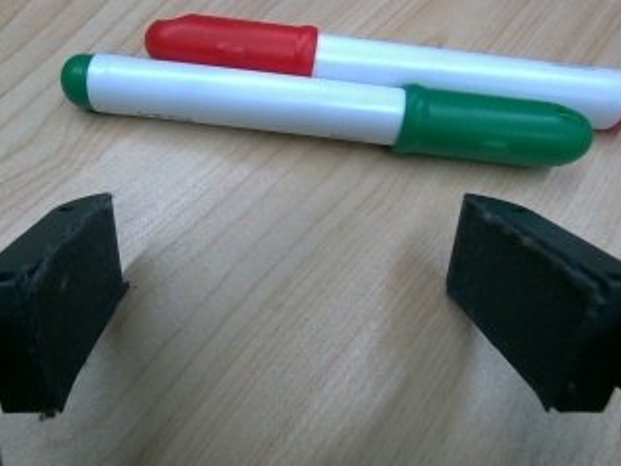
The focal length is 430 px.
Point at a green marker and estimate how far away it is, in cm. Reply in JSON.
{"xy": [414, 118], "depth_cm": 10.3}
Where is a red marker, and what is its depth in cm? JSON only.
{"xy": [614, 94], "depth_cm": 10.7}
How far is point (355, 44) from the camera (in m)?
0.113
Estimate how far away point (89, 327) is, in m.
0.072
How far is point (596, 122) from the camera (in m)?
0.111
